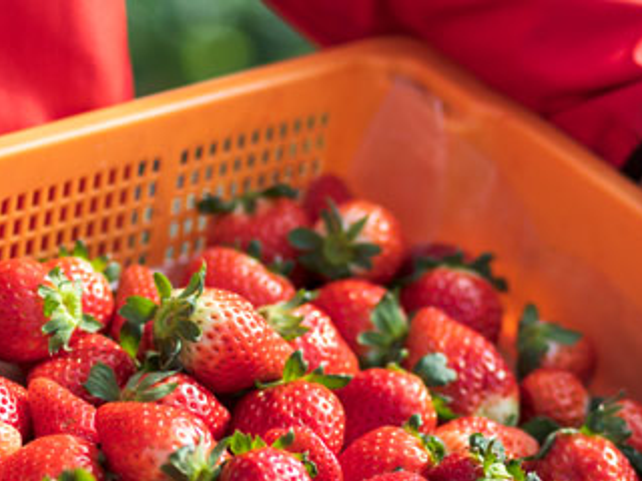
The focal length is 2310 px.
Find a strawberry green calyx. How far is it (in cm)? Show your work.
Location: (334, 247)
Edges: (287, 237), (380, 251)
Span in the image = sqrt((380 - 287)^2 + (251 - 237)^2) = 94 px
True span: about 3.4 cm
Depth = focal length * true span / span in the image = 2310 * 3.4 / 94 = 83.6 cm
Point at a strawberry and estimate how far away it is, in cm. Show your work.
Location: (213, 335)
Edges: (131, 299), (279, 369)
Span in the image = sqrt((279 - 131)^2 + (369 - 299)^2) = 164 px
True span: about 5.1 cm
Depth = focal length * true span / span in the image = 2310 * 5.1 / 164 = 71.8 cm
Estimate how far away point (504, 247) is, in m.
0.869
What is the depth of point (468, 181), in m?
0.874
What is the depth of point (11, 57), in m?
0.785
